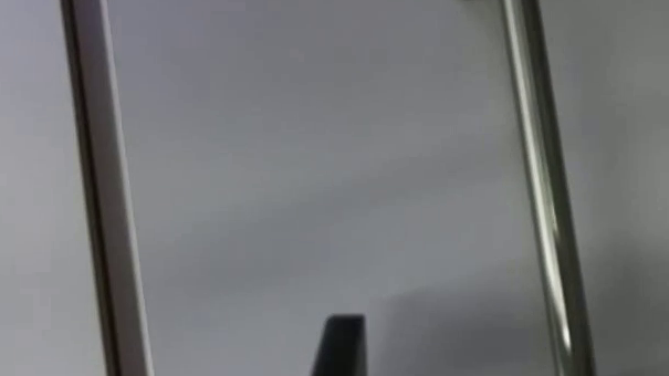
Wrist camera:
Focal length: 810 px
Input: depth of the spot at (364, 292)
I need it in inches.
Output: 6.6 inches
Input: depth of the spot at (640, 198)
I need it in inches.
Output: 7.1 inches
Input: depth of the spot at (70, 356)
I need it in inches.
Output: 8.2 inches
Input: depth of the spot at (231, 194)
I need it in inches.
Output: 6.6 inches
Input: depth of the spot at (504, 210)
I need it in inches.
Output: 6.9 inches
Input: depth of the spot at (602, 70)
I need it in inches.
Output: 7.3 inches
